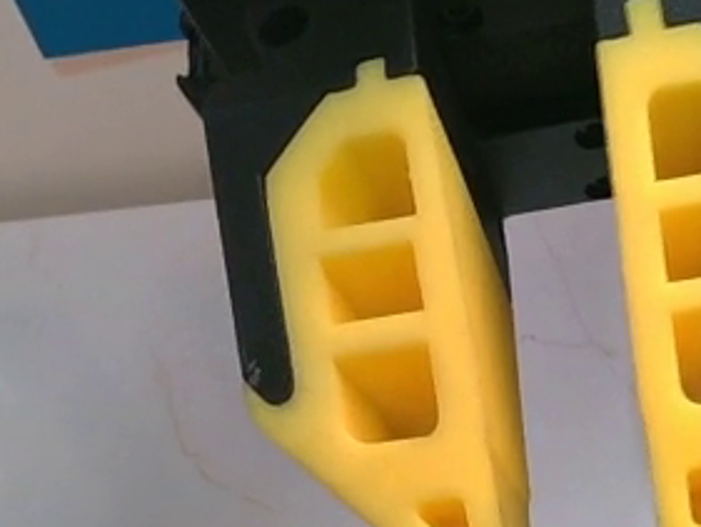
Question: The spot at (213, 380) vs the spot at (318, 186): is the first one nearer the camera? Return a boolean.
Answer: False

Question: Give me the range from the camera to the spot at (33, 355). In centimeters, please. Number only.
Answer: 74.0

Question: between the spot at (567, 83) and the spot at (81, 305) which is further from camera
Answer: spot at (81, 305)

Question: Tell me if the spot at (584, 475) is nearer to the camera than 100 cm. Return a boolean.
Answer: True

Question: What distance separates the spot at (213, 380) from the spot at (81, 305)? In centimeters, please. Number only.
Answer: 16.0

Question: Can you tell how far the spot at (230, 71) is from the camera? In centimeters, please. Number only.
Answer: 13.5

